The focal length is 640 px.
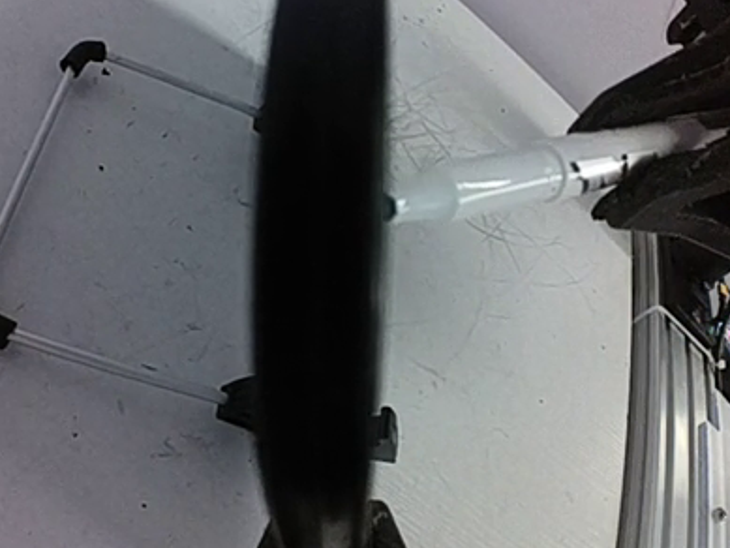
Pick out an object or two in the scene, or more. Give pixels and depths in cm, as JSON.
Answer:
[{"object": "board", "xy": [128, 211], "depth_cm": 25.6}]

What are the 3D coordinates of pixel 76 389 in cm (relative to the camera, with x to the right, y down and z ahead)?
(-9.9, 4.2, 20.3)

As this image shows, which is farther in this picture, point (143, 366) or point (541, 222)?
point (541, 222)

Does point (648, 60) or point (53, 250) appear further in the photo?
point (648, 60)

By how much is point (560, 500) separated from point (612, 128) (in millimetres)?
269

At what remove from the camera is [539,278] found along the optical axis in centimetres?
42.7

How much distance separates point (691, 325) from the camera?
513mm

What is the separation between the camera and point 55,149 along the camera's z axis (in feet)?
0.811

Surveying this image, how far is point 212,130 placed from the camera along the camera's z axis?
0.312m

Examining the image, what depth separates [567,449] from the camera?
0.347m

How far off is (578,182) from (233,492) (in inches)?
6.96

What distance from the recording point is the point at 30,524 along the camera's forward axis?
17.0cm

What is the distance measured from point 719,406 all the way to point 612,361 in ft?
0.478

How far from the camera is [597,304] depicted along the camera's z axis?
0.460 metres

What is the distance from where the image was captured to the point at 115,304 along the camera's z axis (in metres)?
0.230

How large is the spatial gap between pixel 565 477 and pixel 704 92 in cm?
27.9

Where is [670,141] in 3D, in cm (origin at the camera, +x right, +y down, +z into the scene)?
(5.2, -2.1, 9.8)
